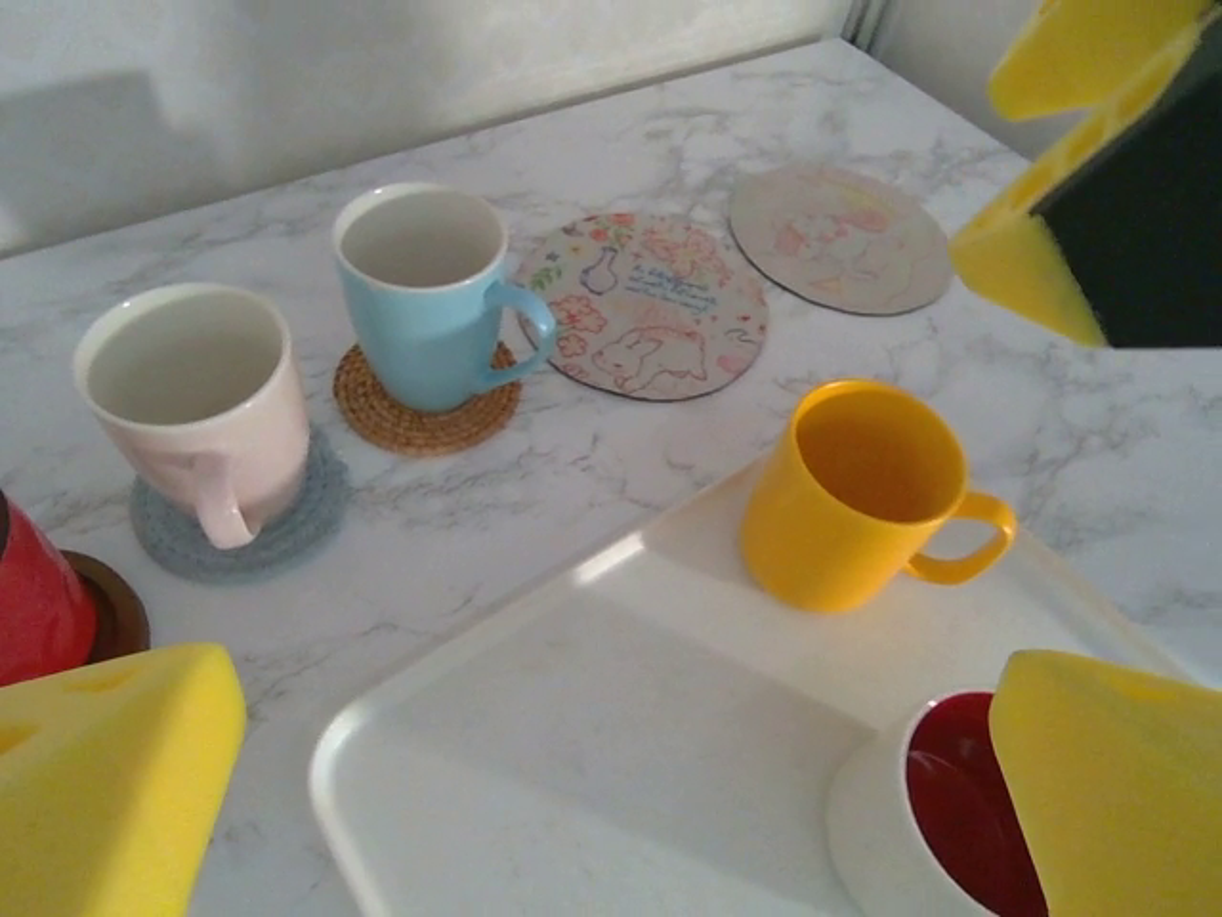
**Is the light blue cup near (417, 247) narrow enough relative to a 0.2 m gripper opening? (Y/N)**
Y

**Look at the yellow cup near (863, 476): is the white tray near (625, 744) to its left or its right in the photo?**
left

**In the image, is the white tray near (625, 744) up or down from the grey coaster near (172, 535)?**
down

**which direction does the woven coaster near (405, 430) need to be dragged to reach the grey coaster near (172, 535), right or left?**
left

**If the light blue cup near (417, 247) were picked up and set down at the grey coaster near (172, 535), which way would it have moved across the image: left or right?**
left

